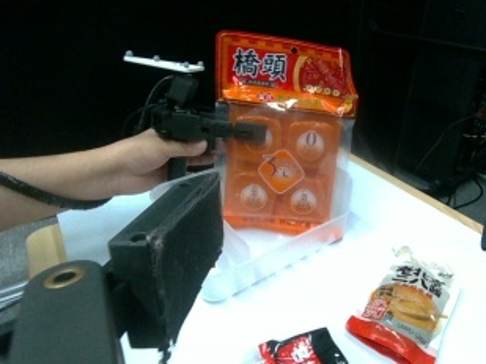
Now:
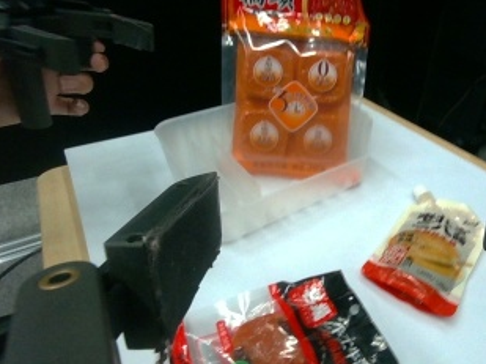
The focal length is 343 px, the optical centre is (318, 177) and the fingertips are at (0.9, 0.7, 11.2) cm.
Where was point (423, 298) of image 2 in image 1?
[404, 352]
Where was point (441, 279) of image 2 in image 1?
[419, 332]
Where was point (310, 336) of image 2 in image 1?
out of view
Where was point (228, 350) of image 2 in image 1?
out of view
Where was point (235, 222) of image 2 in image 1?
[226, 283]
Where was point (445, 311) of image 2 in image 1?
[424, 363]
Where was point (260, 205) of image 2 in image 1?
[249, 265]
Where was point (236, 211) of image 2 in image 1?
[227, 272]
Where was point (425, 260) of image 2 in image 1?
[404, 314]
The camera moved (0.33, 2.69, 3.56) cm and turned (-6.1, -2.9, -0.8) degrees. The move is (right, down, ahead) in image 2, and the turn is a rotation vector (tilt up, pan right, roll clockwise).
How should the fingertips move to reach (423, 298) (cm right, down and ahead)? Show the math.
Same point in image 1: (404, 352)
Lens distortion: small, but the point shifts too little to triangulate reliably
Depth ≈ 30.3 cm
Right of the camera = (x − centre x) × depth ÷ focal length = (423 − 318) × 30.3 ÷ 343 = 9.3 cm
Down from the camera = (y − centre y) × depth ÷ focal length = (298 − 177) × 30.3 ÷ 343 = 10.7 cm
Offset = (right, down, depth) − fingertips = (9.3, 10.7, 30.3) − (0.9, 0.7, 11.2) = (8.4, 10.0, 19.1) cm
If I closed now, would that point be between the fingertips? no
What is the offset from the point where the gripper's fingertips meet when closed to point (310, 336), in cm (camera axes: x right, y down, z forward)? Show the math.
Same point in image 1: out of view, so can't triangulate
Depth ≈ 27.0 cm
Right of the camera = (x − centre x) × depth ÷ focal length = (310 − 318) × 27.0 ÷ 343 = -0.6 cm
Down from the camera = (y − centre y) × depth ÷ focal length = (336 − 177) × 27.0 ÷ 343 = 12.5 cm
Offset = (right, down, depth) − fingertips = (-0.6, 12.5, 27.0) − (0.9, 0.7, 11.2) = (-1.5, 11.8, 15.8) cm
If I closed now, would that point be between the fingertips? no
